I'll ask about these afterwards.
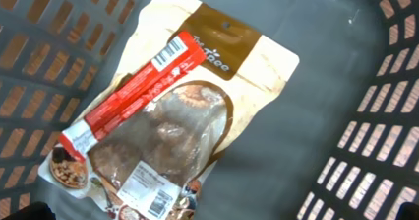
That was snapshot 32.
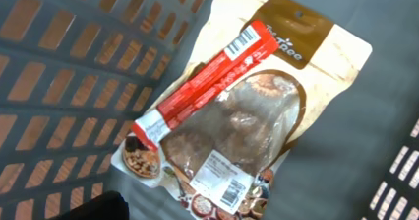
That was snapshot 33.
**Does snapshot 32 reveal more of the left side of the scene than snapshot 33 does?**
No

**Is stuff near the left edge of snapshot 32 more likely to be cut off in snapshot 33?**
No

